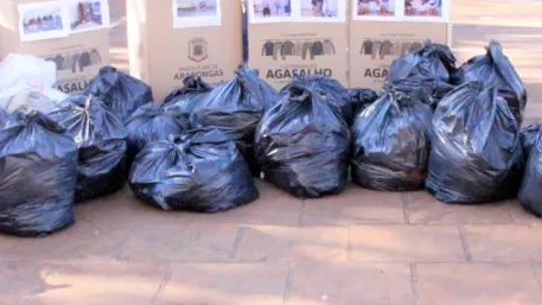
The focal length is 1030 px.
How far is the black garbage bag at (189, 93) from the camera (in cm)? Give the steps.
Edge pixels: (201, 77), (173, 112)
Real size ≈ 27.8 cm
Size in pixels = sqrt((201 - 173)^2 + (112 - 77)^2) = 45 px
Depth = focal length * real size / size in pixels = 1030 * 27.8 / 45 = 636.3 cm
